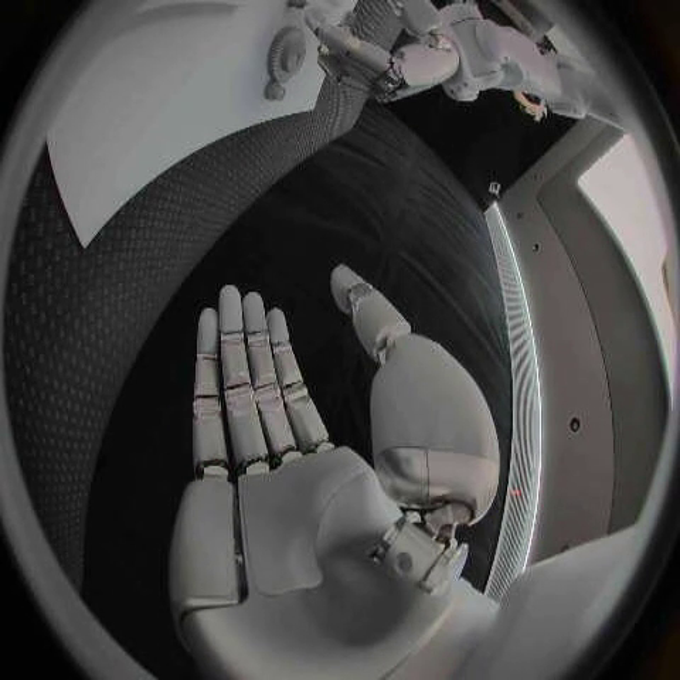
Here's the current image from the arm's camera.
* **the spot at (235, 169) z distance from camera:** 194 millimetres
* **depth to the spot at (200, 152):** 125 millimetres
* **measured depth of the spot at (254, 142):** 191 millimetres
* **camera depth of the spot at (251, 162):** 214 millimetres
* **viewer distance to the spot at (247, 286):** 267 millimetres
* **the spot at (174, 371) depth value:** 189 millimetres
